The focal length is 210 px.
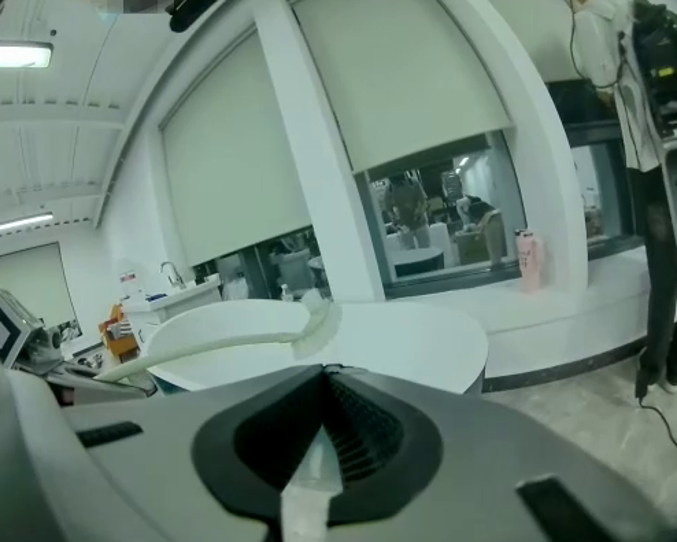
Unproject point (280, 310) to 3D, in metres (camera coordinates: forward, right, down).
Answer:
(1.055, -0.304, 0.211)

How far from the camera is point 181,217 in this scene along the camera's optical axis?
61.93 inches

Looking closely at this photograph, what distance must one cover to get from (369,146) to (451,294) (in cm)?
82.3

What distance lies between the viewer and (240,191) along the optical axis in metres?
1.230

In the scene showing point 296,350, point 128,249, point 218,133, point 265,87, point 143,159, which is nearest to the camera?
point 296,350

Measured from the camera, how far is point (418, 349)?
71.3 centimetres

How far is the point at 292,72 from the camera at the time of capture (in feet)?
2.532

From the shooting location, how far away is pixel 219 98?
3.656ft

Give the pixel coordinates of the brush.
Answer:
[243,340]

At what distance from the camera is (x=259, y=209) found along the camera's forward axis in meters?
1.202

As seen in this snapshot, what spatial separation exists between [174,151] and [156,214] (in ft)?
2.055

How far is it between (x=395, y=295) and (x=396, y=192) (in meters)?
0.596

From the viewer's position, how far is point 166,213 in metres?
1.544

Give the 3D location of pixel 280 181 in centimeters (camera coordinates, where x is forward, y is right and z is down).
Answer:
(110.2, -33.0, -51.3)

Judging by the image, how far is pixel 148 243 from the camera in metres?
1.673

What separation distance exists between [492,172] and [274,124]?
1.255 meters

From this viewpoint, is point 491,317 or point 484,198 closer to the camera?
point 491,317

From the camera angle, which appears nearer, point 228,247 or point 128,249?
point 228,247

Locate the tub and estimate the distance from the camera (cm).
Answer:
(418,346), 71.8 cm
